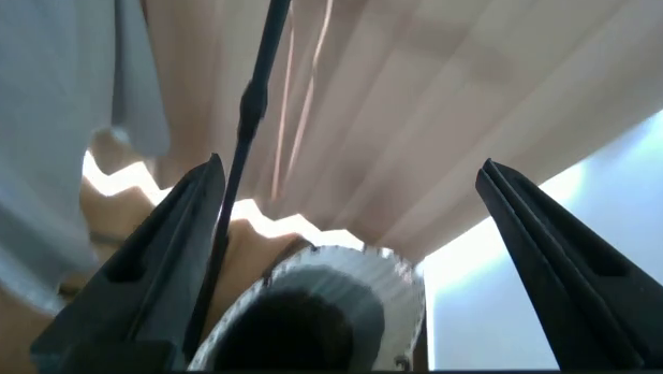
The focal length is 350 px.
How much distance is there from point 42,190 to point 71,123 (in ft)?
0.348

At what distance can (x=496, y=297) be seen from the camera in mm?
908

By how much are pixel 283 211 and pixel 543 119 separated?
2.564ft

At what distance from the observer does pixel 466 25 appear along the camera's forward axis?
594 millimetres

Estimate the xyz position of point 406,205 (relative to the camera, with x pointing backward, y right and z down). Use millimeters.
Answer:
(-1062, 226, 58)

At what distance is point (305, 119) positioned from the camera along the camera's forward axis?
800 mm

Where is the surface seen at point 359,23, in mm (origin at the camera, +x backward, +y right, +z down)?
(-597, 49, -279)

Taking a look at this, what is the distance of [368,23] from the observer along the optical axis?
1.958 feet

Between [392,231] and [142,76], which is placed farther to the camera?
[392,231]

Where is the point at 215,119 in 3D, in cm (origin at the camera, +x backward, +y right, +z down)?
(-79.9, -26.6, -15.3)

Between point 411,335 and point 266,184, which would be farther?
point 266,184

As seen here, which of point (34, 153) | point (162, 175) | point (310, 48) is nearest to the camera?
point (34, 153)

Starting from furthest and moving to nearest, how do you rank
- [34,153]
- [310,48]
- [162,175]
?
[162,175] > [310,48] > [34,153]

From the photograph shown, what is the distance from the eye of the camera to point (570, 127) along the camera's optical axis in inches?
28.59

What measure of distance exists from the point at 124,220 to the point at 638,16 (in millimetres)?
1232

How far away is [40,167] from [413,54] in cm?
62.3

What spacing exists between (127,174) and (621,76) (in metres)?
1.232

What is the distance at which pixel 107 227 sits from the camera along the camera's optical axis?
0.984 meters

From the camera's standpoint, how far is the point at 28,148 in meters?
0.449

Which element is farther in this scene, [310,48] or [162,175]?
[162,175]

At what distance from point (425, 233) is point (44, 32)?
1085 millimetres

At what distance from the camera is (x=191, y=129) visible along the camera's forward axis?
2.722 feet

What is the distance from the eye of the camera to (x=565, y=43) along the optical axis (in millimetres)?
610
